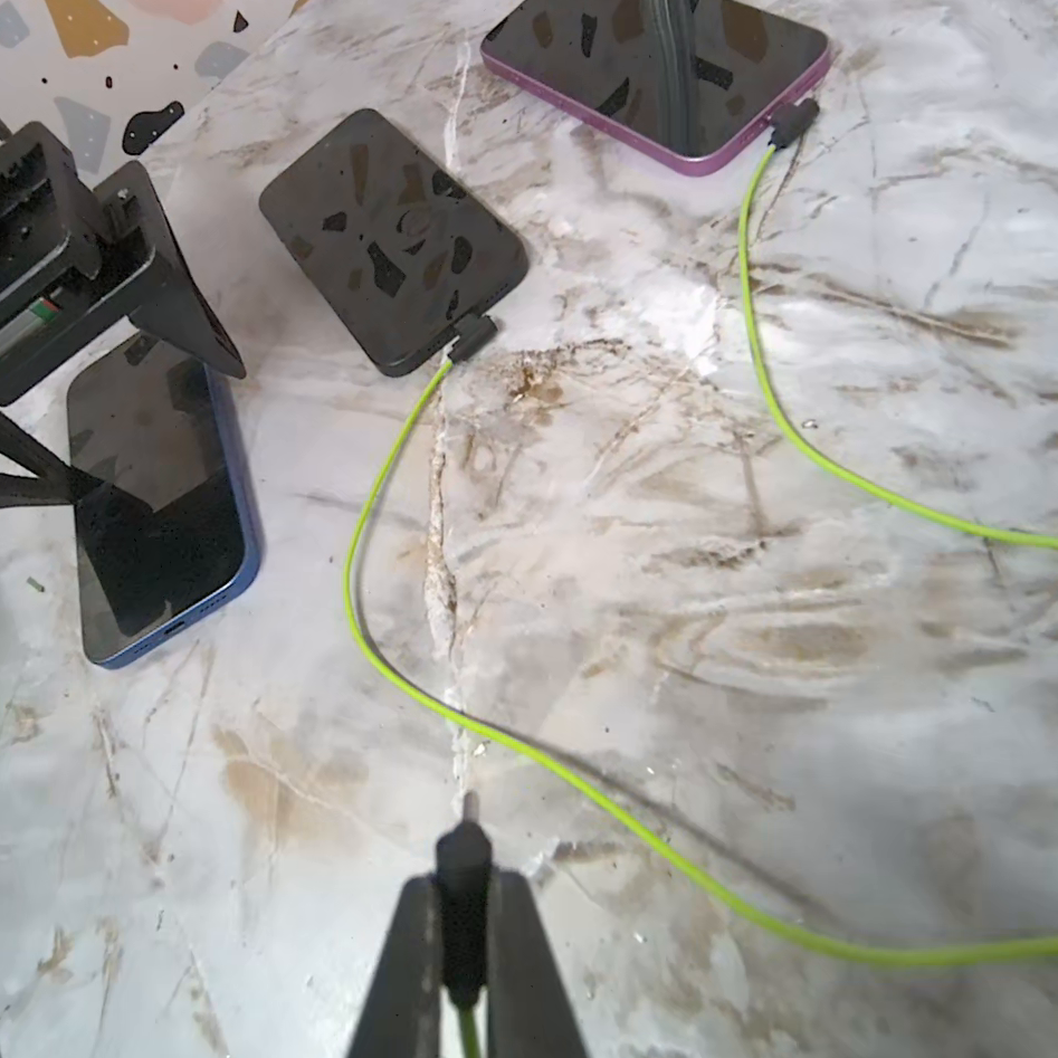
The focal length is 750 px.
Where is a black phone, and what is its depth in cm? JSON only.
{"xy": [392, 240], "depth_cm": 31.1}
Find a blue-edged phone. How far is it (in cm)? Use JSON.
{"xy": [160, 505], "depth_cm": 29.0}
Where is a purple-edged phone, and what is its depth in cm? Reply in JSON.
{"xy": [657, 59], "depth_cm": 30.2}
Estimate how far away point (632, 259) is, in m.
0.268
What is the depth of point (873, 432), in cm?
20.6
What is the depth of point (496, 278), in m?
0.279
